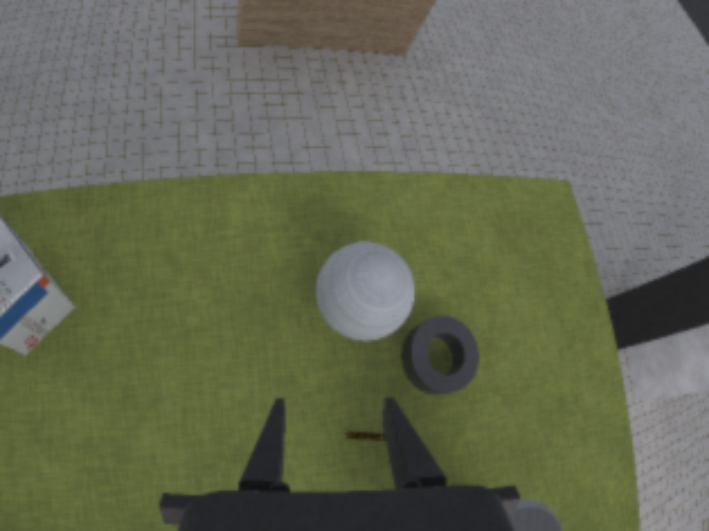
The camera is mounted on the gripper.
Now determine: the spot at (437,12) or the ball at (365,291), which is farther from the camera?
Answer:
The spot at (437,12).
Now determine: the spot at (523,221) or the spot at (253,205), which is farther from the camera?
Answer:
The spot at (523,221).
Now determine: the spot at (458,160) or the spot at (100,401), which is farther from the camera?
Answer:
The spot at (458,160).
Now determine: the spot at (487,442) or the spot at (329,21), which is farther from the camera?
Answer:
The spot at (329,21).
